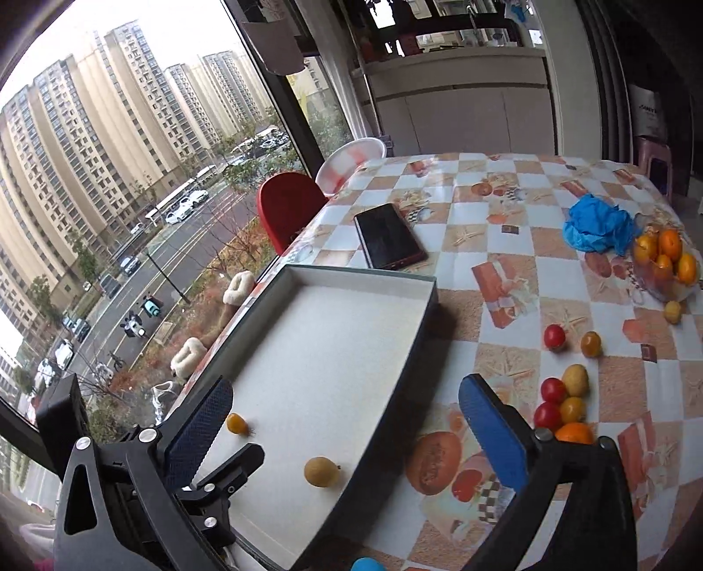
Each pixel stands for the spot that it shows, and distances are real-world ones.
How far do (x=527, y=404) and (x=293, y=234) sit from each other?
3.212 ft

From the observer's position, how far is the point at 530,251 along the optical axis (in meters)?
0.28

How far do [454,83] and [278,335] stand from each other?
1.57 metres

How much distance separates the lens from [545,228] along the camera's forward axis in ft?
0.95

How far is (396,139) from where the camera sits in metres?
1.45

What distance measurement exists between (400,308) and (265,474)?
21.9 cm

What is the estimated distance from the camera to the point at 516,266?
0.27 metres

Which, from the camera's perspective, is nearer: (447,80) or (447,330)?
(447,330)

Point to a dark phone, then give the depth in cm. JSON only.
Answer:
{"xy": [389, 236], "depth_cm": 37.9}

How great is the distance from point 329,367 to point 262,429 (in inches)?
3.73

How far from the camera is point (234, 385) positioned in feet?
0.95

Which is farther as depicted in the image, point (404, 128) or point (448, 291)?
point (404, 128)

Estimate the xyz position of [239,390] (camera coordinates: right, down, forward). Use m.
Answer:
(-0.121, 0.104, 0.282)

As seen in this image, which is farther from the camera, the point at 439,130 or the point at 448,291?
the point at 439,130

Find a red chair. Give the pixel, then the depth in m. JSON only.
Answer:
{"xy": [288, 207], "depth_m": 0.999}

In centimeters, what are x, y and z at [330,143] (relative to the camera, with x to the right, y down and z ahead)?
(-9.5, -99.7, 151.8)

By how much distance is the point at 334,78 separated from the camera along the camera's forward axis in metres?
1.23

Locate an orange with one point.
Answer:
(574, 433)

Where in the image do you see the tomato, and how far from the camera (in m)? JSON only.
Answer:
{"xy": [237, 424], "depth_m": 0.236}

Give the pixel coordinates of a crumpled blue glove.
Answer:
(598, 224)

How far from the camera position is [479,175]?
0.44 meters

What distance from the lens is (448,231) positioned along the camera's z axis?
0.36 meters
